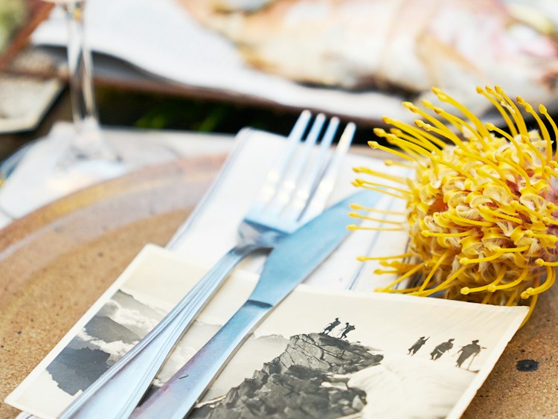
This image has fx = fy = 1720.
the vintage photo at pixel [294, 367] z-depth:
56 cm
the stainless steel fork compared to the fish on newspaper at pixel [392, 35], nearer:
The stainless steel fork
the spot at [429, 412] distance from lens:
53 cm
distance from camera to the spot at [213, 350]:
56 cm
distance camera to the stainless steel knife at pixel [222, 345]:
56 cm
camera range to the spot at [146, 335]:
57 cm
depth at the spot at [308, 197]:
65 cm
